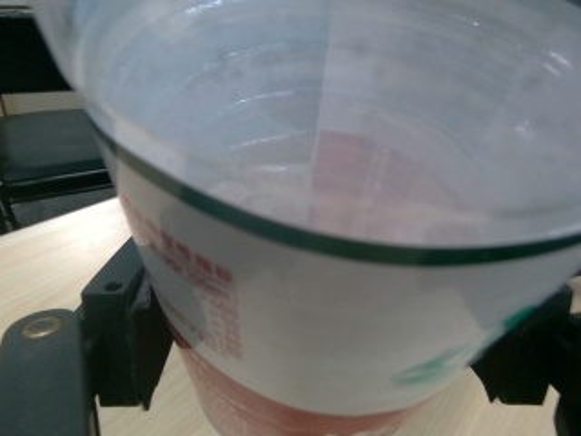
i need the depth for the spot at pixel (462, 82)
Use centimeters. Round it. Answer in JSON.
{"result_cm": 12}
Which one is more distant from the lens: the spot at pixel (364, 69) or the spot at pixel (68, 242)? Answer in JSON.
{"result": "spot at pixel (68, 242)"}
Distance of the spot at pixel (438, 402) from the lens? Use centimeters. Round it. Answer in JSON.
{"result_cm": 31}
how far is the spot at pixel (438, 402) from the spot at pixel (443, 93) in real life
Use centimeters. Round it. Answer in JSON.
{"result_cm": 27}
